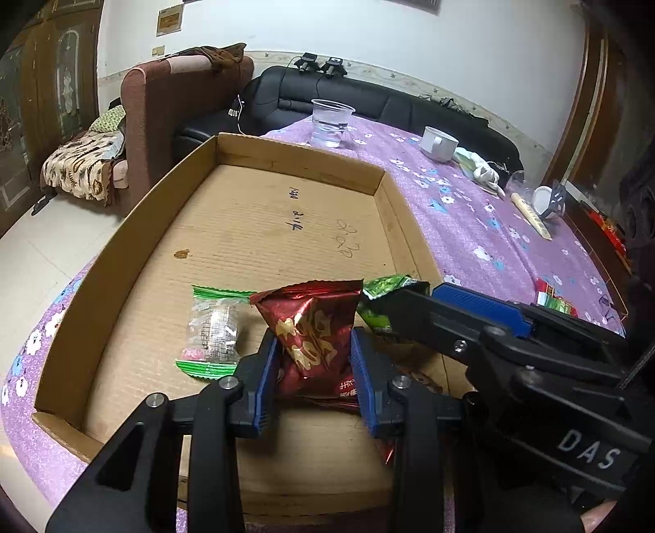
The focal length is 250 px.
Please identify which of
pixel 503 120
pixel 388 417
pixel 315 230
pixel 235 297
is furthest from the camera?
pixel 503 120

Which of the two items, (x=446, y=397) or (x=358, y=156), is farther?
(x=358, y=156)

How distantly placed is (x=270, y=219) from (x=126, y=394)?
0.561 ft

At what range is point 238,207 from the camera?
21.3 centimetres

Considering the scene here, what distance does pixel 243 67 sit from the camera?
1.21m

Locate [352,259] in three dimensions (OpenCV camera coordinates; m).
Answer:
(0.030, -0.007, 0.199)

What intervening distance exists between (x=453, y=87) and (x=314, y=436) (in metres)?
1.90

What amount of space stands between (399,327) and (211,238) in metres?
0.15

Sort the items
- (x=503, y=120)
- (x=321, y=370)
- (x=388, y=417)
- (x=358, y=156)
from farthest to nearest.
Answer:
1. (x=503, y=120)
2. (x=358, y=156)
3. (x=321, y=370)
4. (x=388, y=417)

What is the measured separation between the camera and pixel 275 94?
127.5 centimetres

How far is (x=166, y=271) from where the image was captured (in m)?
0.15

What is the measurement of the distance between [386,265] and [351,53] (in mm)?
1736

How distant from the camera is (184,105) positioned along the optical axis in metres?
0.96

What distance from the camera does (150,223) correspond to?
0.15m

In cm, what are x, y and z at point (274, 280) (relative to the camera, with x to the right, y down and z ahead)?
(-2.7, 0.8, 16.7)

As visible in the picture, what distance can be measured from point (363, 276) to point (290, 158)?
0.540ft

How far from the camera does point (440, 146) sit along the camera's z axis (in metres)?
0.46

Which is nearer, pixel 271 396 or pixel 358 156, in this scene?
pixel 271 396

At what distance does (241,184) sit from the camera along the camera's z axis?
0.792 ft

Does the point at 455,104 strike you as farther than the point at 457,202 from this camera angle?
Yes

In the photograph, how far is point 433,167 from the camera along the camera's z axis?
416 mm

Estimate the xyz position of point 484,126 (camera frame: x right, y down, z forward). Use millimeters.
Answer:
(1101, -922, 1172)

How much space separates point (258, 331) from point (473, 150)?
1674 mm
